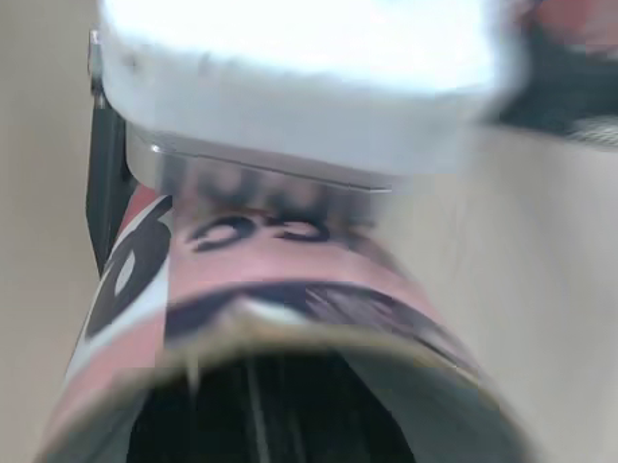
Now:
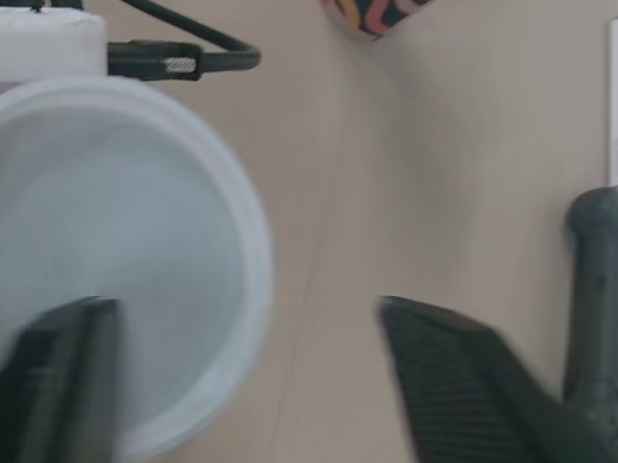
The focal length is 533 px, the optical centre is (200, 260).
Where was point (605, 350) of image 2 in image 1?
out of view
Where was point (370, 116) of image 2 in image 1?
[484, 218]
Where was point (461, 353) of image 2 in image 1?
on the gripper
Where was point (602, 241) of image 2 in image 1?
out of view
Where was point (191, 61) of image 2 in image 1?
moved
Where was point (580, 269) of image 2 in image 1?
out of view
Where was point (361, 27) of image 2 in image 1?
hidden
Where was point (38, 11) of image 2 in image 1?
moved
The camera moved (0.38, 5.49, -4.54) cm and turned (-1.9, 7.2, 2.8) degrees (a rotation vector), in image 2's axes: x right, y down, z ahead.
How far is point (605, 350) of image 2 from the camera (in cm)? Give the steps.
In image 1: out of view, so can't triangulate
Estimated depth ≈ 39.1 cm
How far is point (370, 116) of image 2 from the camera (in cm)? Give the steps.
In image 1: (484, 218)
Lens distortion: small
Corrected for the turn = (484, 218) rotated by (1.9, -7.2, -2.8) degrees = (401, 191)
Parallax in y = 191 - 116 = 75 px
Pixels from centre = 191 - 260 = -69 px
Depth = (focal length * move down - pixels from centre * move ahead) / parallax = (533 * 5.49 - (-69) * (-4.54)) / 75 = (2926.17 - 313.26) / 75 = 2612.91 / 75 = 34.8 cm
